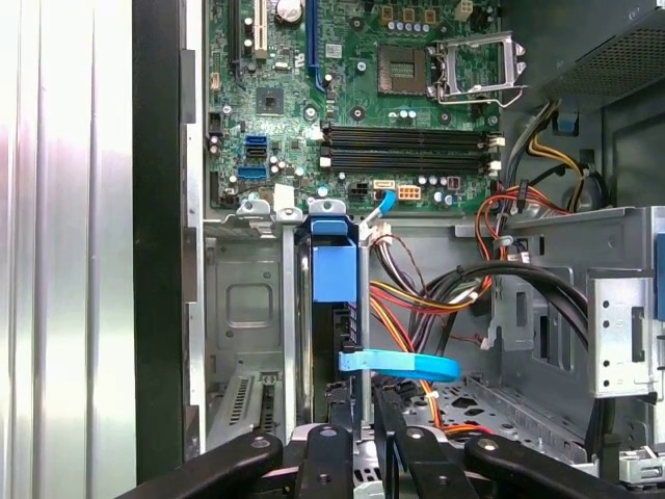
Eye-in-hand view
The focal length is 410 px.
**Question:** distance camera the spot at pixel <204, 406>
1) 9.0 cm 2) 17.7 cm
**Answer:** 2

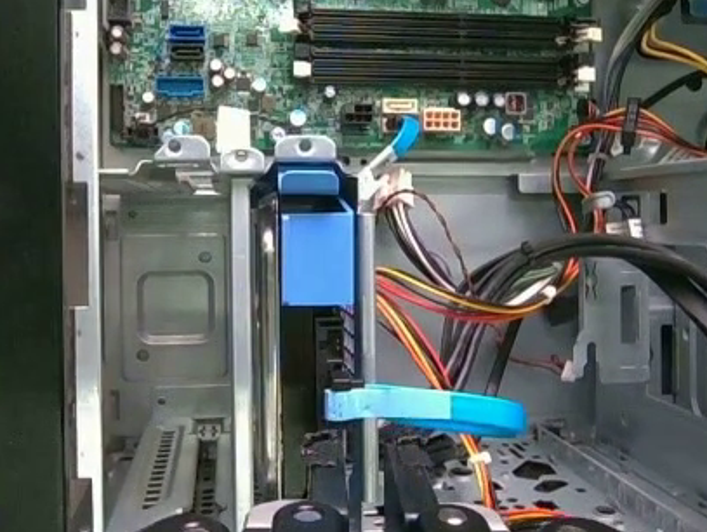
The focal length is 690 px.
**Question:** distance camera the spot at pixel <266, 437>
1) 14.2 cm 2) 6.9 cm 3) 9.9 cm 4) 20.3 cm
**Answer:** 4

